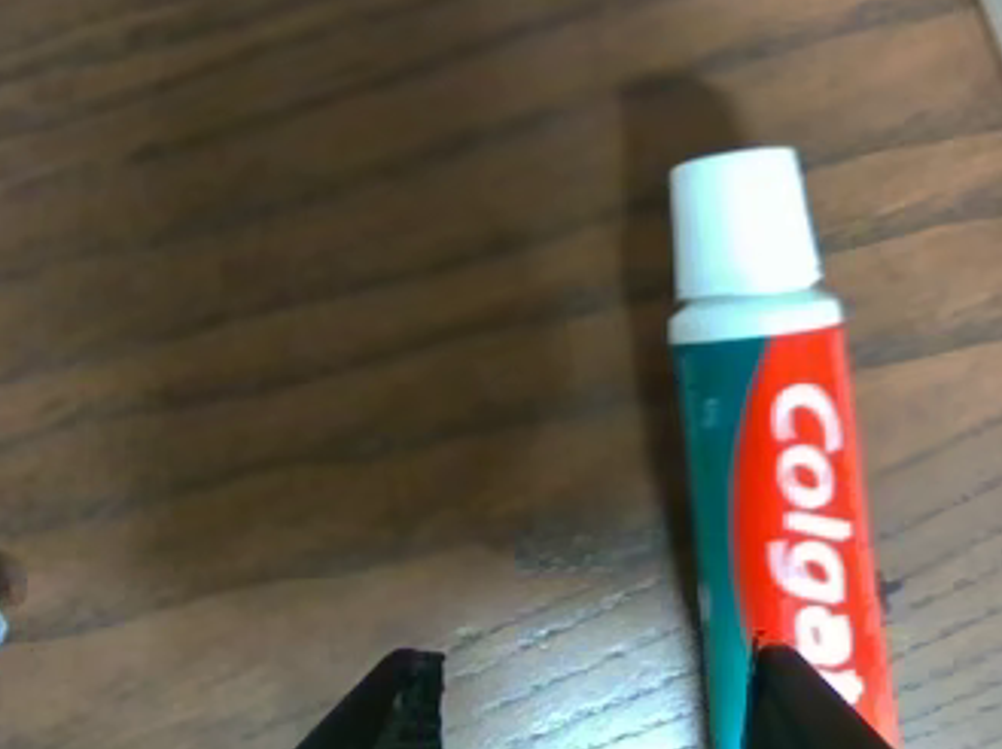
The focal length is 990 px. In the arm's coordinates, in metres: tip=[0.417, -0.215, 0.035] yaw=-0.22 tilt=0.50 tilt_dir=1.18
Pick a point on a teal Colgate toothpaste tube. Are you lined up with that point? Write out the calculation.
Teal Colgate toothpaste tube: at (756, 321)
Spot straight below the gripper: (535, 603)
Offset right in the picture ~ 0.025 m
Offset up in the picture ~ 0.038 m
Picture right, in the arm's axes = (cos(yaw), sin(yaw)) = (cos(-0.22), sin(-0.22)) = (0.976, -0.218)
Picture up, in the arm's axes = (-sin(yaw), cos(yaw)) = (0.218, 0.976)
Move = offset right * picture right + offset up * picture up = 0.025 * (0.976, -0.218) + 0.038 * (0.218, 0.976) = (0.033, 0.032) m
Target = tip + move = (0.417, -0.215) + (0.033, 0.032) = (0.450, -0.183) m
Distance to move = sqrt(0.033**2 + 0.032**2) = 0.046 m
Lined up (within 0.02 m)? 0.046 >= 0.02, so no
